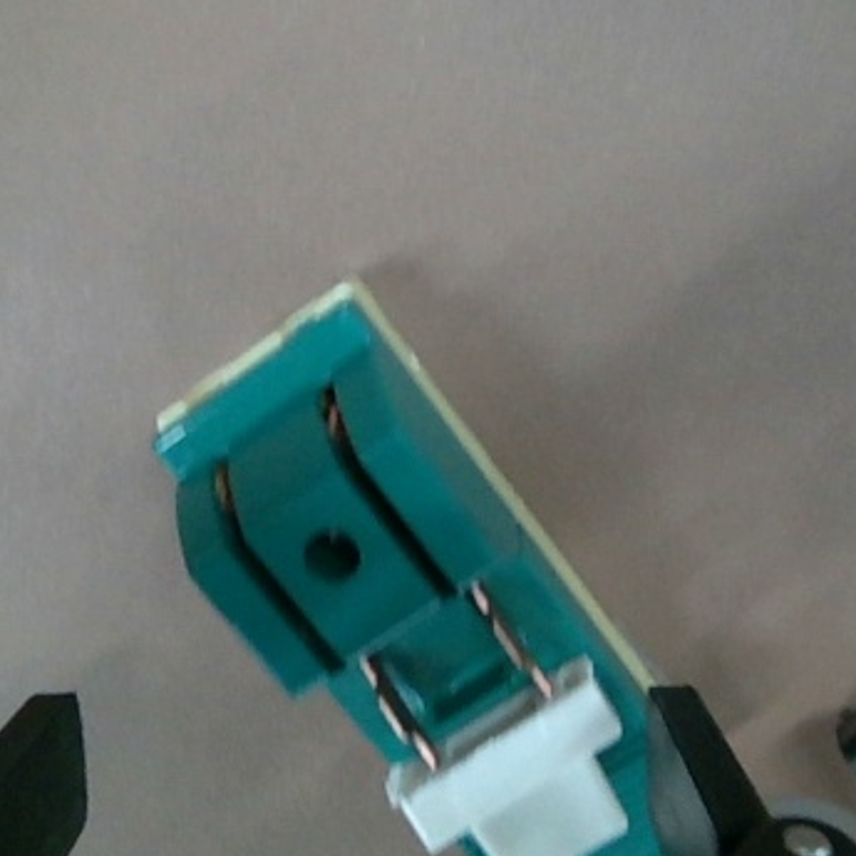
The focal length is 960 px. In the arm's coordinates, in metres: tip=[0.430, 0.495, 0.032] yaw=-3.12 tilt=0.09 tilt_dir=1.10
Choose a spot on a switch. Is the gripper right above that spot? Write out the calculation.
Switch: pixel (375, 576)
Going straight down, the gripper lands at: (367, 705)
Gap right in the picture ≈ 0.003 m
Gap up in the picture ≈ 0.029 m
Picture right, in the arm's axes = (cos(yaw), sin(yaw)) = (cos(-3.12), sin(-3.12)) = (-1.000, -0.022)
Picture up, in the arm's axes = (-sin(yaw), cos(yaw)) = (0.022, -1.000)
Move = gap right * picture right + gap up * picture up = 0.003 * (-1.000, -0.022) + 0.029 * (0.022, -1.000) = (-0.002, -0.029) m
New position = tip + move = (0.430, 0.495) + (-0.002, -0.029) = (0.428, 0.466) m
Length of the move = sqrt((-0.002)^2 + (-0.029)^2) = 0.029 m
Lined up (within 0.02 m)? 0.029 >= 0.02, so no
